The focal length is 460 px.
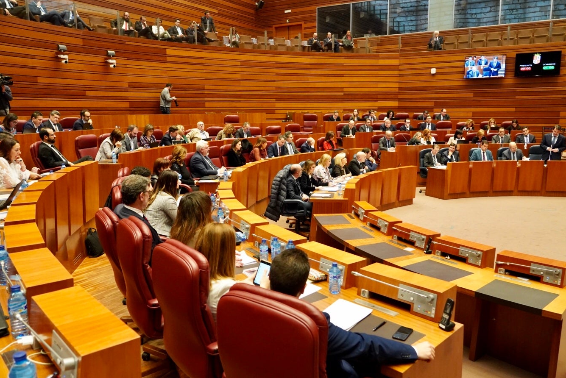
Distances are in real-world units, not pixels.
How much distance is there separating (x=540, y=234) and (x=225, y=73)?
28.9 ft

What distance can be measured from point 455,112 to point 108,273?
12558 mm

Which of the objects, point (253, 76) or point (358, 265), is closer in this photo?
point (358, 265)

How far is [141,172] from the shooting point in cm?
428

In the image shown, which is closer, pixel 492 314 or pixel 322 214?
pixel 492 314

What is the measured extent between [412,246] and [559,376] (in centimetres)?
130

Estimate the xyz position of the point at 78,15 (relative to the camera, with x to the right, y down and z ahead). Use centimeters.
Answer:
(-420, -357, 951)

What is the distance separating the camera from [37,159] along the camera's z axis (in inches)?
217

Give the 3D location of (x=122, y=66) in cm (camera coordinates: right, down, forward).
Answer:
(-358, -274, 1035)

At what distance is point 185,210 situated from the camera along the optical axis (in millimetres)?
2589

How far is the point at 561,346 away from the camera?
8.35 ft

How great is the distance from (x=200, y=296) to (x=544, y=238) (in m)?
5.50

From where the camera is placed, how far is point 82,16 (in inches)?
378

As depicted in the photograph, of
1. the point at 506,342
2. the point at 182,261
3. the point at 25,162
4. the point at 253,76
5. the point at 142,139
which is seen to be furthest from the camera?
the point at 253,76

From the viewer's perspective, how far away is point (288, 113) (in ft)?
42.5

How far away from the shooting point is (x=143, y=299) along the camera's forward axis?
232cm

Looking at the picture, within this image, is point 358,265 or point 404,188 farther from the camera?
point 404,188

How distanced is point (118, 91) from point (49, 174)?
6.01 meters

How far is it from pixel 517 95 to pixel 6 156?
13.1 m

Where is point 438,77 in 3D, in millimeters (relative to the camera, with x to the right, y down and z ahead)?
(4734, -3385, 14183)

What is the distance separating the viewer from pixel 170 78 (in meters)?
11.3

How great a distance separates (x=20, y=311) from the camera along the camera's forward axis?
169 cm

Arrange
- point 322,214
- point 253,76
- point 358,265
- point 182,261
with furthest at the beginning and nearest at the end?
point 253,76 > point 322,214 > point 358,265 > point 182,261
